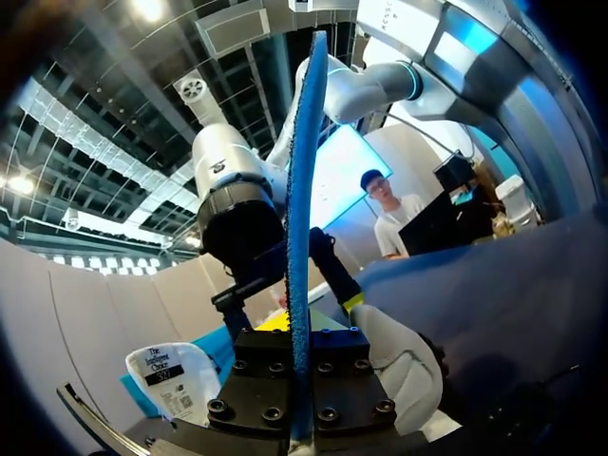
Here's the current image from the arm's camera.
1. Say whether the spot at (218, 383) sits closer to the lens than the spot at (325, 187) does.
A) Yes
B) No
A
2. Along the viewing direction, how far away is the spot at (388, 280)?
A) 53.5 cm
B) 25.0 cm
A
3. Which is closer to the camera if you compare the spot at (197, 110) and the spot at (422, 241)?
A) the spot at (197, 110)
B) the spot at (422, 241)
B
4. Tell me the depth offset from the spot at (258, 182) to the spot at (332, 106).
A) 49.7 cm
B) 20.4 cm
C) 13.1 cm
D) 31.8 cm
C
